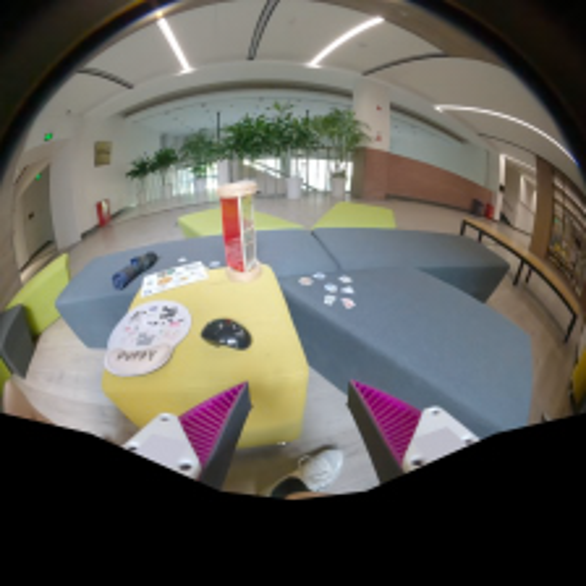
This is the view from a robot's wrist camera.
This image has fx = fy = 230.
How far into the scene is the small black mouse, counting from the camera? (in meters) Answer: 0.41 m
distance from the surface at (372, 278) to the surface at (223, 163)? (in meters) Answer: 4.90 m
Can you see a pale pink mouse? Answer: nope
